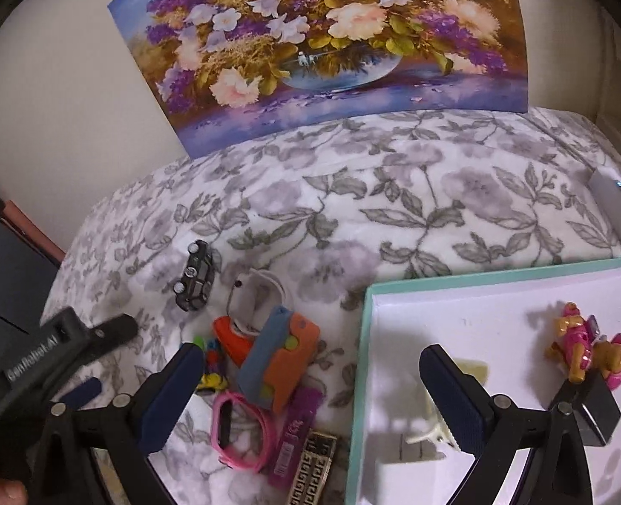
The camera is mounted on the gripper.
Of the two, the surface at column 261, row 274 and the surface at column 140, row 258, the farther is the surface at column 140, row 258.
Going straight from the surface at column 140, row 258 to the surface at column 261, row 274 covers 9.4 in.
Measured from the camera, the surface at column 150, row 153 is 19.4 in away.
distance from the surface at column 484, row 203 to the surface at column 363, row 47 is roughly 9.8 in
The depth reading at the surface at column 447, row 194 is 8.7 in.
